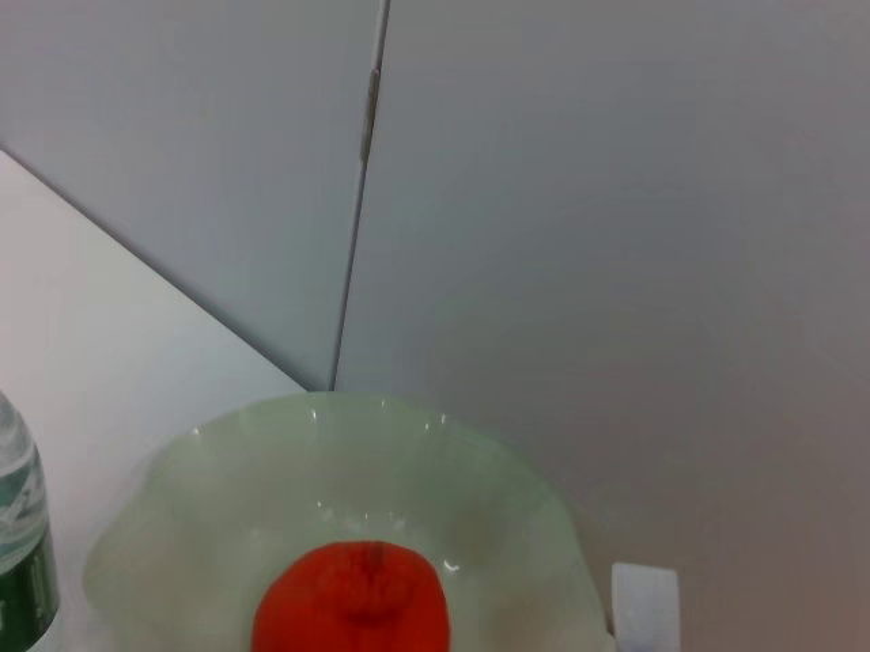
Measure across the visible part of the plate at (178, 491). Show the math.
Actual size ≈ 20.8 cm
Edges: (113, 522), (571, 522)
Apparent size = 571 − 113 = 458 px
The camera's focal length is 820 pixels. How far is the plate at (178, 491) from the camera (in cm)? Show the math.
Distance = focal length × actual size ÷ apparent size = 820 × 20.8 ÷ 458 = 37.2 cm
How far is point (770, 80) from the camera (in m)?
0.286
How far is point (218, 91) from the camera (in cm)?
48.0
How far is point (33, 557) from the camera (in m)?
0.308
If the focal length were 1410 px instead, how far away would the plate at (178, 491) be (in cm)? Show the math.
Distance = focal length × actual size ÷ apparent size = 1410 × 20.8 ÷ 458 = 64.0 cm
